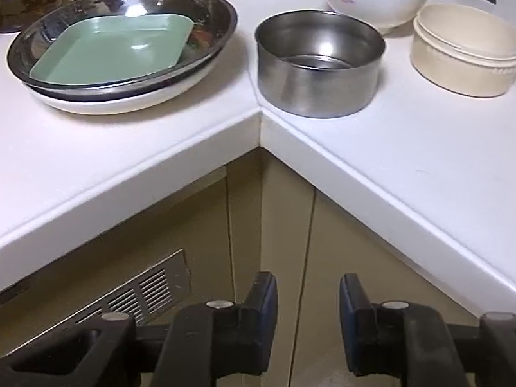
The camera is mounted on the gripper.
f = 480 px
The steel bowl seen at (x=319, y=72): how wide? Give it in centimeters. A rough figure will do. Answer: approximately 11 centimeters
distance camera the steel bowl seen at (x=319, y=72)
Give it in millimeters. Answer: approximately 372 millimeters
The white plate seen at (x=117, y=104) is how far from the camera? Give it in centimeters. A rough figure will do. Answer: approximately 35 centimeters
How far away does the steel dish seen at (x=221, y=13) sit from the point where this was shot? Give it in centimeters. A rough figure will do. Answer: approximately 44 centimeters
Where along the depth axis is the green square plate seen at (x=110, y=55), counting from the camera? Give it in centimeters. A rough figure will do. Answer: approximately 43 centimeters
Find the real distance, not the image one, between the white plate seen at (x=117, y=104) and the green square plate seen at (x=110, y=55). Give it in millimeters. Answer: approximately 109 millimeters
